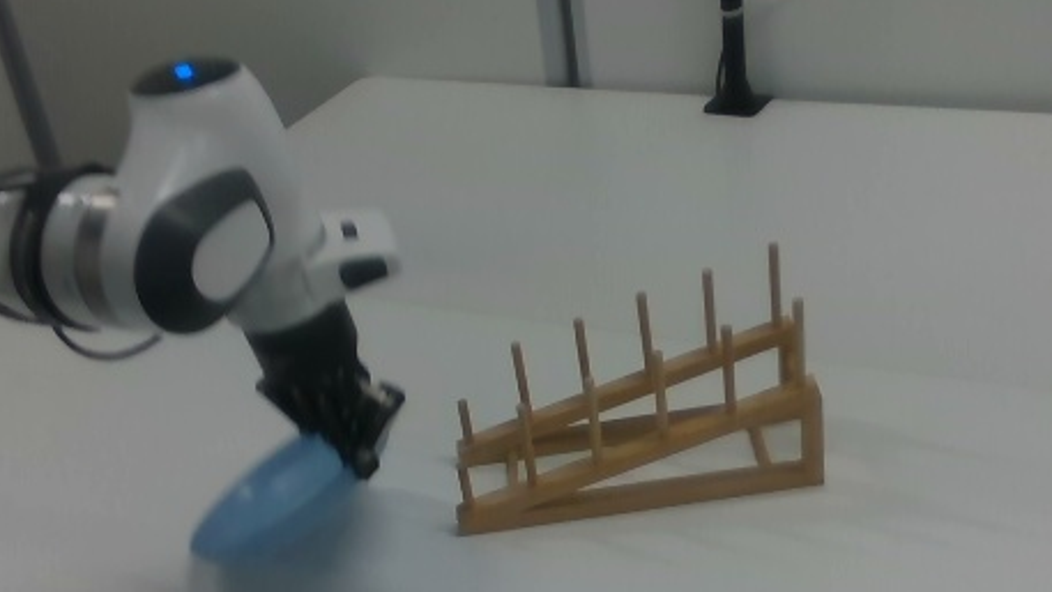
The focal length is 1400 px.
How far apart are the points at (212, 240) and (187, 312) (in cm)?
4.5
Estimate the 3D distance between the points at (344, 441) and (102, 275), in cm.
27.9
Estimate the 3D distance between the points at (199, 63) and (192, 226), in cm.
11.8
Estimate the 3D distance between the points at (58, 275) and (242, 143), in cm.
13.5
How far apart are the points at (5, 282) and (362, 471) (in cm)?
32.1
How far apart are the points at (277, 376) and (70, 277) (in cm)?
19.0
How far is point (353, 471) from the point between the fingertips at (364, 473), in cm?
1.4
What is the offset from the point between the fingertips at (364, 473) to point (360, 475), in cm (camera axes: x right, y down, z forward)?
-0.2, 0.1, -1.6
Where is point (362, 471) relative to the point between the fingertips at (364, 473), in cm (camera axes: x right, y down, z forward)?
0.0, -0.3, -1.7
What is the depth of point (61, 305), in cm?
84.3
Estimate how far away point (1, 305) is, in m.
0.869
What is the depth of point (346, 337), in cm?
98.3
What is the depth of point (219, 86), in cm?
84.0
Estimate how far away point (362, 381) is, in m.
1.004
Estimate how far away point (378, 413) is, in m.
0.996
